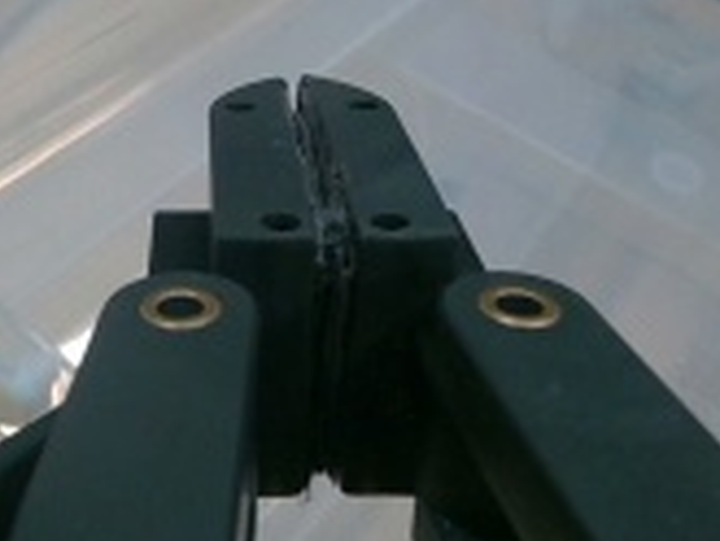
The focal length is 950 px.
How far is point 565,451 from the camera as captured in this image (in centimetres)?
6.5

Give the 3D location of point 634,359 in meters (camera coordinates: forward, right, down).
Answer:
(0.076, 0.020, 0.006)

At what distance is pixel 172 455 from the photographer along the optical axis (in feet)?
0.201

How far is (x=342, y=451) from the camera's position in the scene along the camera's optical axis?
0.095m

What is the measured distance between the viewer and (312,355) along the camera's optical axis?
90 mm

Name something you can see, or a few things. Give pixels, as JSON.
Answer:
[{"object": "box", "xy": [696, 89]}]

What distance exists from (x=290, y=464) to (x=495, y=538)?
0.068 feet

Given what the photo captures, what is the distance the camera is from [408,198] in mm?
93

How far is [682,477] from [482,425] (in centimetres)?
1.5

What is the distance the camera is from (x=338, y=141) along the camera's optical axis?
4.10 inches

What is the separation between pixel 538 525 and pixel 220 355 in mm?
25

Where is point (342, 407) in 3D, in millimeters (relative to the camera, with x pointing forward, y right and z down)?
(93, -2, 13)

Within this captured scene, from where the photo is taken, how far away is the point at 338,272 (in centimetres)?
9.1

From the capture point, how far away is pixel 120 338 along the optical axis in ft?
0.241
